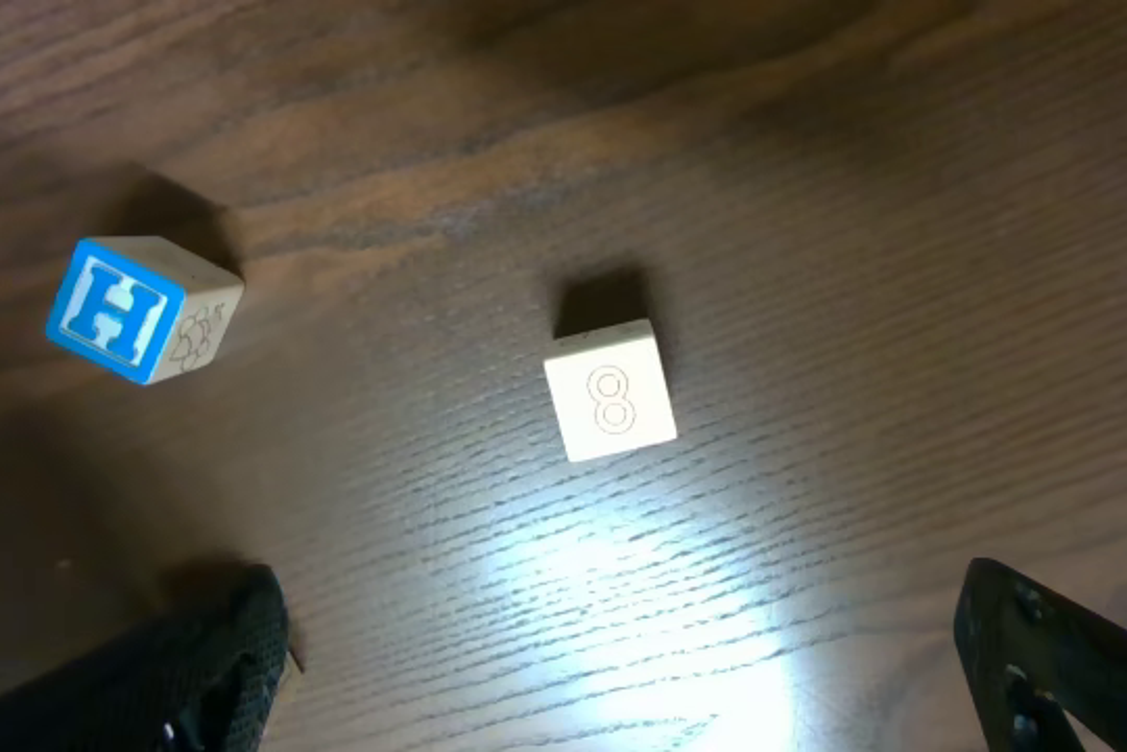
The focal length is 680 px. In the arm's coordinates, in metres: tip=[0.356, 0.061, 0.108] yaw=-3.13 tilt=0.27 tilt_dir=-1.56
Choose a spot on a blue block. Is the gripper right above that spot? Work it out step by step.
Blue block: pixel (140, 312)
Where the gripper would land: (608, 449)
Offset right in the picture ≈ -0.124 m
Offset up in the picture ≈ 0.036 m
Picture right, in the arm's axes = (cos(yaw), sin(yaw)) = (cos(-3.13), sin(-3.13)) = (-1.000, -0.012)
Picture up, in the arm's axes = (-sin(yaw), cos(yaw)) = (0.012, -1.000)
Move = offset right × picture right + offset up × picture up = -0.124 × (-1.000, -0.012) + 0.036 × (0.012, -1.000) = (0.124, -0.035) m
Goal = tip + move = (0.356, 0.061) + (0.124, -0.035) = (0.480, 0.026) m
Length of the move = √(0.124² + (-0.035)²) = 0.129 m
Lined up (within 0.02 m)? 0.129 ≥ 0.02, so no
